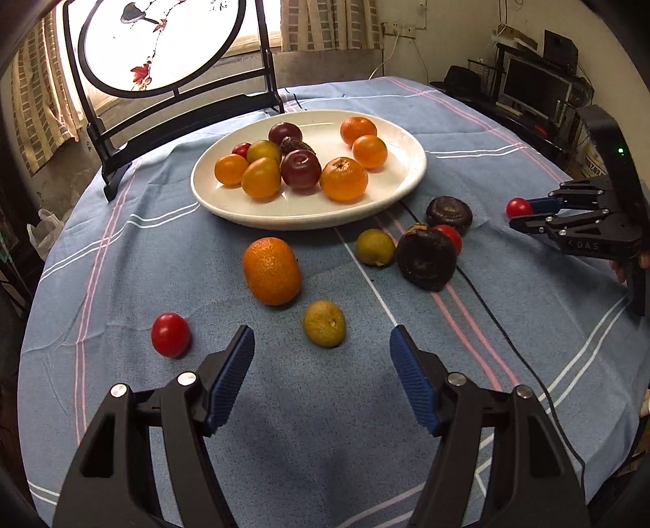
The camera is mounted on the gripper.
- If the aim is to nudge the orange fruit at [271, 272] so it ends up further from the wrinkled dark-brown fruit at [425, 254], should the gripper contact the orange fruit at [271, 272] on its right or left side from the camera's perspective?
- Right
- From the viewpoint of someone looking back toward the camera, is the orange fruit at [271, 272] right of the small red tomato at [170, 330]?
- No
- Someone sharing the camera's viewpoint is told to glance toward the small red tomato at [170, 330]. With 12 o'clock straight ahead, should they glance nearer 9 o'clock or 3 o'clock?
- 9 o'clock
